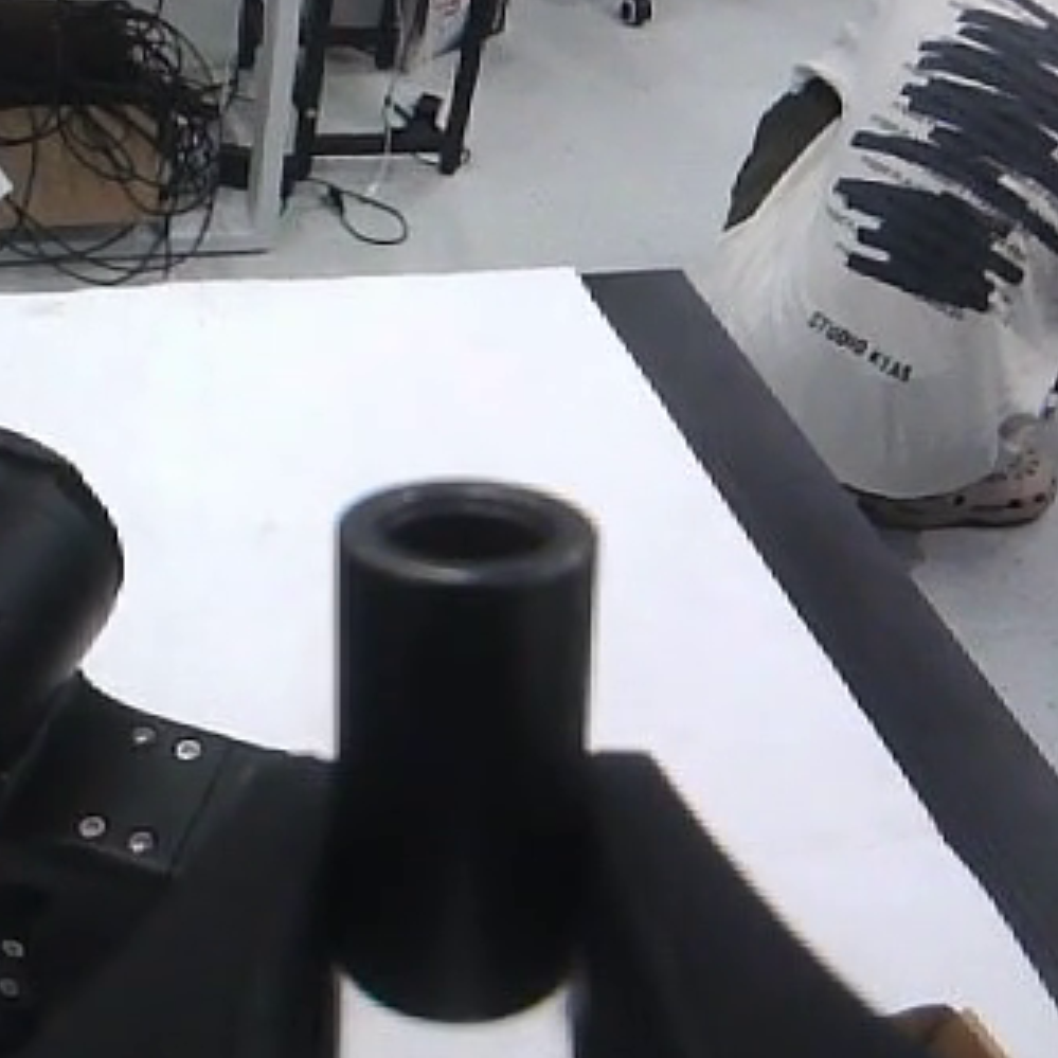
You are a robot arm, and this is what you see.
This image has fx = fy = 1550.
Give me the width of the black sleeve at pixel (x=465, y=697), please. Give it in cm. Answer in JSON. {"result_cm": 1.7}
